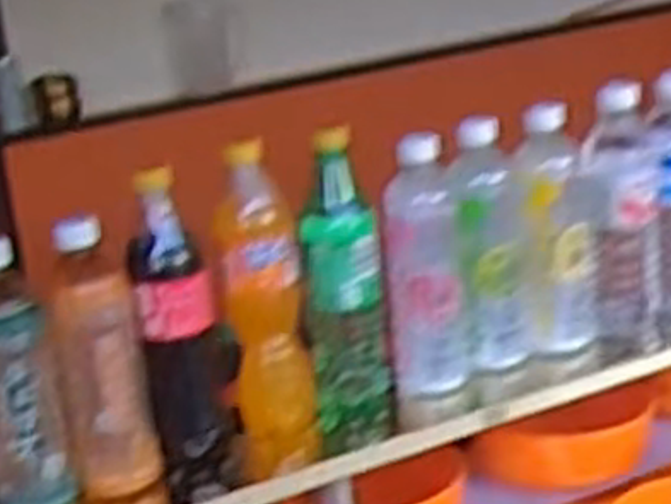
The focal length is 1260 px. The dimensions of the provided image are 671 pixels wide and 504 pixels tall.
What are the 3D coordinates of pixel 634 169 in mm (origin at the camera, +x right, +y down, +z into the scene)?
(269, -73, 1159)

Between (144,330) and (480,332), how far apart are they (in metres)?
0.316

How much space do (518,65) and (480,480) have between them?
16.47 inches

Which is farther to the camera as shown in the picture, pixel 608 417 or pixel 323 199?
pixel 608 417

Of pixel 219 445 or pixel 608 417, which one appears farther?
pixel 608 417

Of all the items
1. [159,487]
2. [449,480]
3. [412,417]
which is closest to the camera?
[159,487]

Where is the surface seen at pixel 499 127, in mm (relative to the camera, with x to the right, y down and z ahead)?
(142, -108, 1108)

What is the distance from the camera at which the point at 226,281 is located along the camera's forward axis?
3.323ft

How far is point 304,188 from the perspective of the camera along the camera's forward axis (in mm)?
1015

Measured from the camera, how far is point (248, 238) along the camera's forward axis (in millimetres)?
1014

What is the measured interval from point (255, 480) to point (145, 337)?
0.174 m

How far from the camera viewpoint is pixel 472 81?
111.2 centimetres

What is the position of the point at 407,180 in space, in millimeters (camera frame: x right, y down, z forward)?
(60, -60, 1064)

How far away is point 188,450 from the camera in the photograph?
1.005 m

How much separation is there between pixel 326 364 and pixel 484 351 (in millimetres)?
149

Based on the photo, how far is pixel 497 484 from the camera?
1.287 meters

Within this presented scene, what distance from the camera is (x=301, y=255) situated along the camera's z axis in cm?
103.2

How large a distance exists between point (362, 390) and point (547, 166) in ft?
0.852

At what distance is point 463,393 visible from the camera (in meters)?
1.124

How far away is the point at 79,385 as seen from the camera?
0.950 meters

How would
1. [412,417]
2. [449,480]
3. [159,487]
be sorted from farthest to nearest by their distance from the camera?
[449,480]
[412,417]
[159,487]

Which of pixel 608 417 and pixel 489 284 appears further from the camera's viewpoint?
pixel 608 417

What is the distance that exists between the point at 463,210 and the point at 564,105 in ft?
0.459
